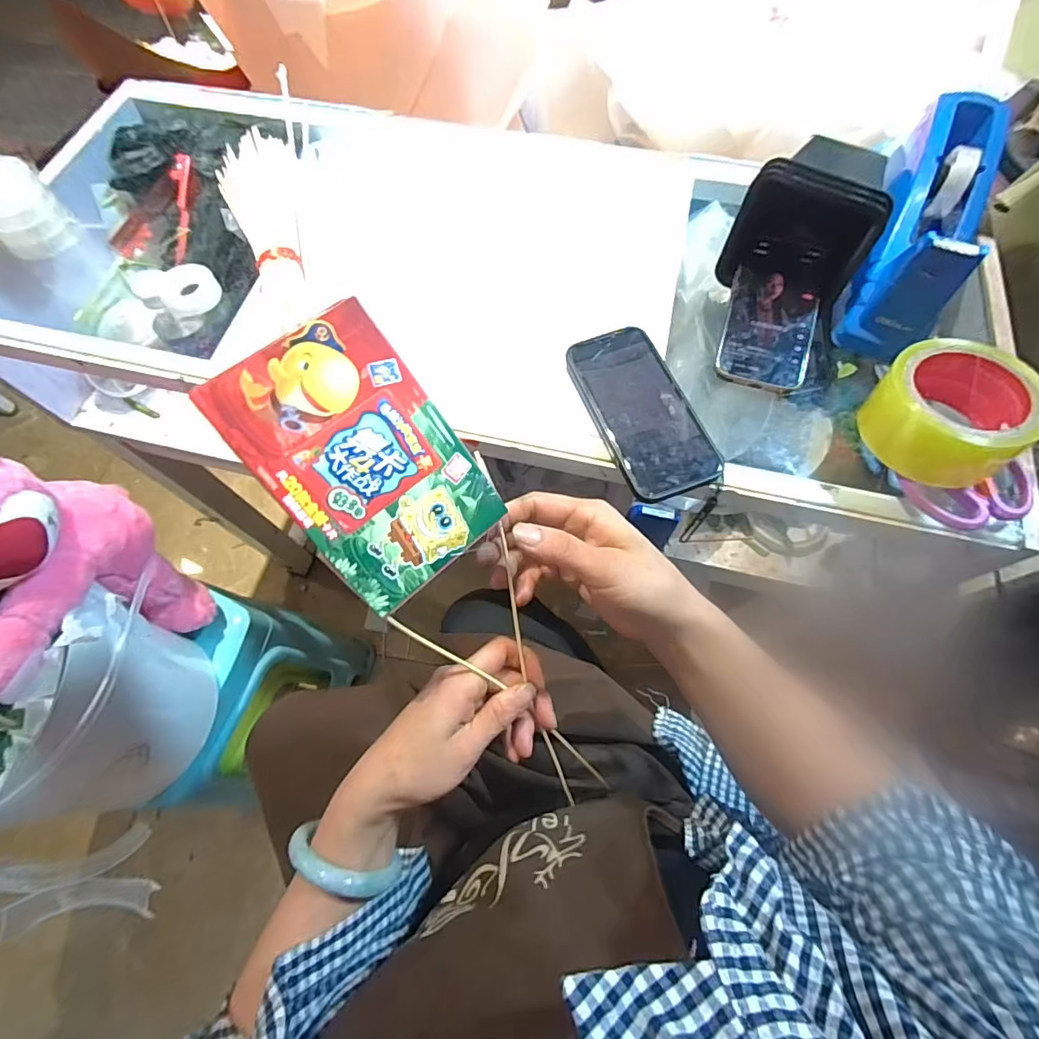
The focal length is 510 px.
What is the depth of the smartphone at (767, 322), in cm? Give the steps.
Opposite edges: (780, 273), (755, 388)
Actual size across the view ≈ 10.2 cm
Size in the image = √((780 − 755)² + (388 − 273)²) = 118 px
Depth = focal length × actual size / size in the image = 510 × 10.2 / 118 = 44.1 cm
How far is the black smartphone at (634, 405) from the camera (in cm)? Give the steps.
Opposite edges: (596, 336), (686, 494)
Actual size across the view ≈ 15.0 cm
Size in the image = √((686 − 596)² + (494 − 336)²) = 182 px
Depth = focal length × actual size / size in the image = 510 × 15.0 / 182 = 42.0 cm
